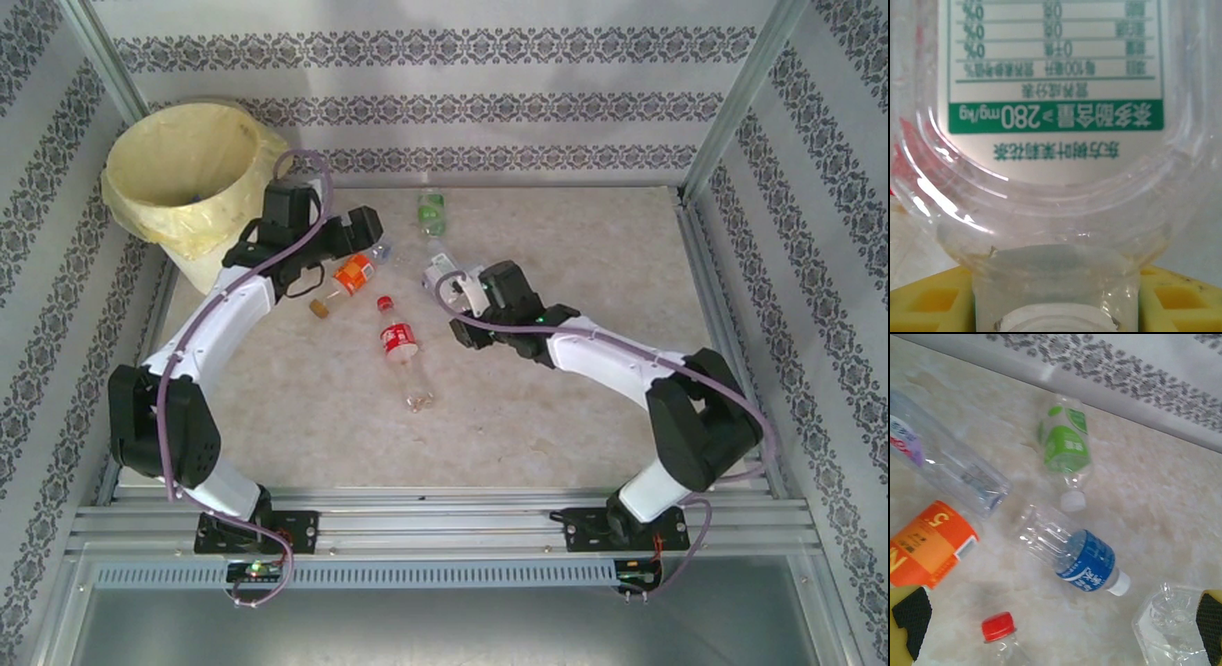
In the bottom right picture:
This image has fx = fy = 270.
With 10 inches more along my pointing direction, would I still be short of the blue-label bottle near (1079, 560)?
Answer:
Nope
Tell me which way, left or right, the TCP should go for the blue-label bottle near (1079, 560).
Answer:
Right
